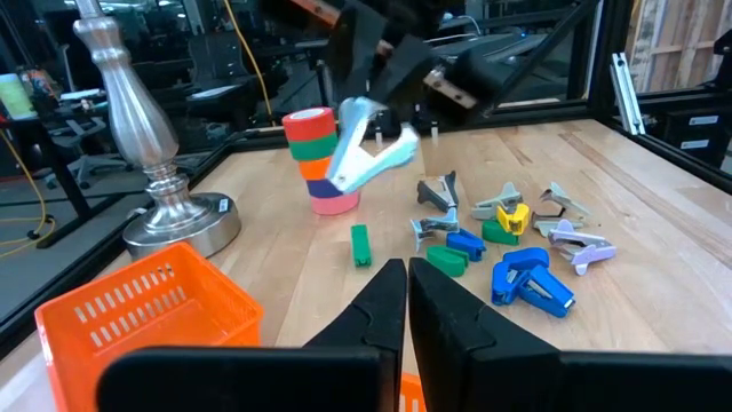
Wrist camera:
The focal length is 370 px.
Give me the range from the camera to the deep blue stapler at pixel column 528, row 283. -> 11.6 inches
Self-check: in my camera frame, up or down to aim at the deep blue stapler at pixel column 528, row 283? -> Down
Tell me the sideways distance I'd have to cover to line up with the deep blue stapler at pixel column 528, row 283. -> 4.6 inches to the right
